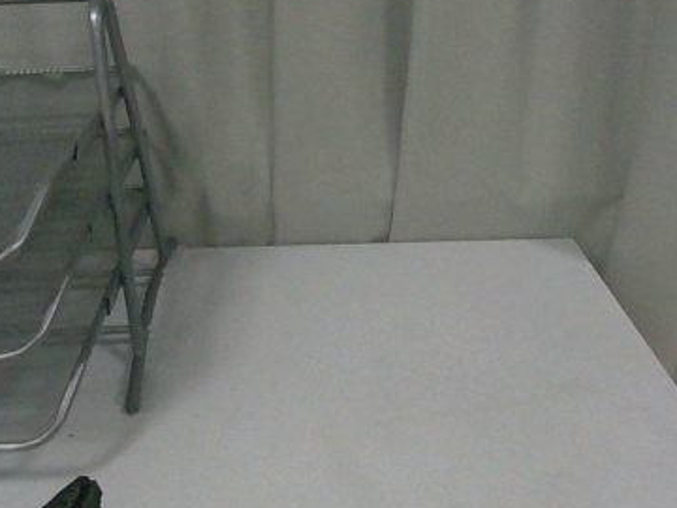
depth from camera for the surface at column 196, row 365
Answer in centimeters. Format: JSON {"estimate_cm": 58.9}
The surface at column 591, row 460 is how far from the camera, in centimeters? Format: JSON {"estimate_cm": 49.0}
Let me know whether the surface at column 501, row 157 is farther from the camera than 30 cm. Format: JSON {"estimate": true}
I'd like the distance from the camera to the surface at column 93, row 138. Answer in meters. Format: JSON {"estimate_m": 0.547}
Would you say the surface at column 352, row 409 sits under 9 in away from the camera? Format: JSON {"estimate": false}
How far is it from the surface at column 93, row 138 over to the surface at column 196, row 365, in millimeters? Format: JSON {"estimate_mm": 190}
